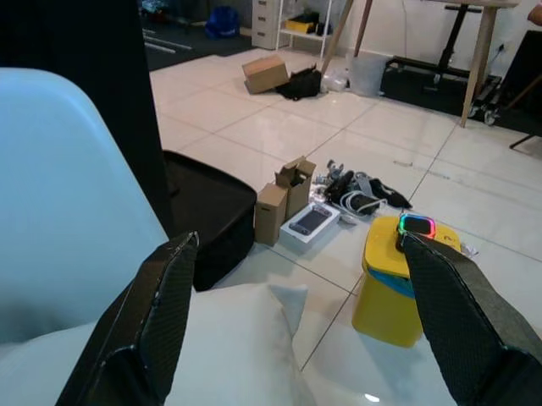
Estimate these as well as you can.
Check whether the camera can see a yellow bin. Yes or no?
Yes
